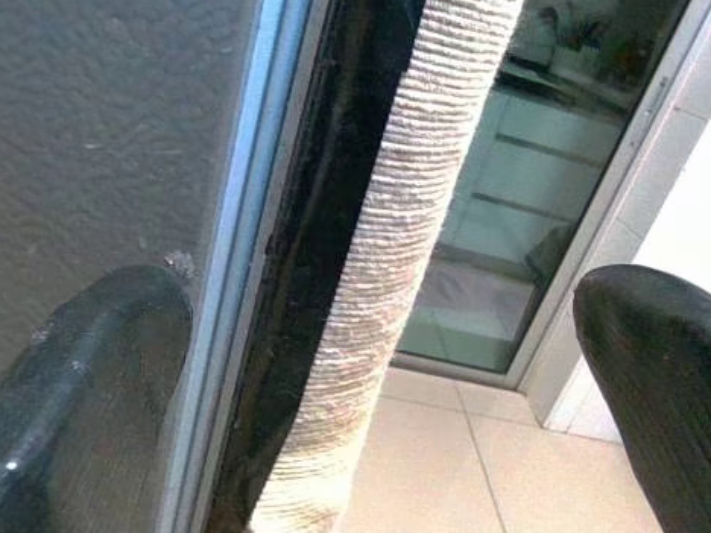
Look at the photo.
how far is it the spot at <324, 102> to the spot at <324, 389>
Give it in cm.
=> Roughly 5.8 cm in a straight line.
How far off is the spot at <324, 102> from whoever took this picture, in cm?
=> That's 9.3 cm.
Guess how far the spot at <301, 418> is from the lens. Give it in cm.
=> 12.5 cm, roughly.
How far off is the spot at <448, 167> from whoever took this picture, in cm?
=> Maybe 10.6 cm.
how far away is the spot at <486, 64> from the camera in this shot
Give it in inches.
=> It's 3.9 in away.
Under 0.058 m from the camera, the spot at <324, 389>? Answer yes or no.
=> No.
